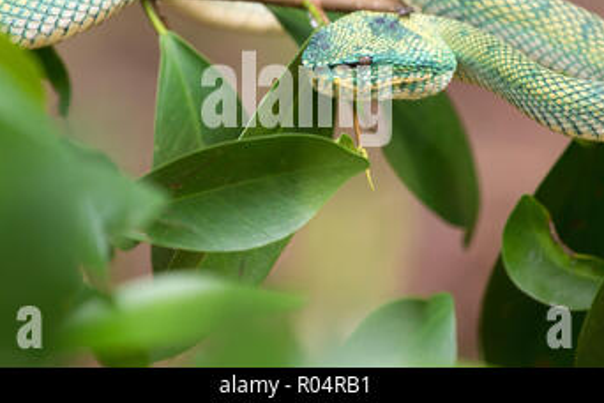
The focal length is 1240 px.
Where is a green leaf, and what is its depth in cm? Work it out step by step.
Pixel: (168, 311)
Edges: (66, 329), (295, 297)
Span in the image = sqrt((295 - 66)**2 + (329 - 297)**2) = 231 px
True span ~ 5.0 cm
Depth = focal length * true span / span in the image = 1240 * 5.0 / 231 = 26.8 cm
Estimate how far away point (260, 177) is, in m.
0.361
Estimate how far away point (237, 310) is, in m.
0.267
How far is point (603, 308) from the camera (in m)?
0.392
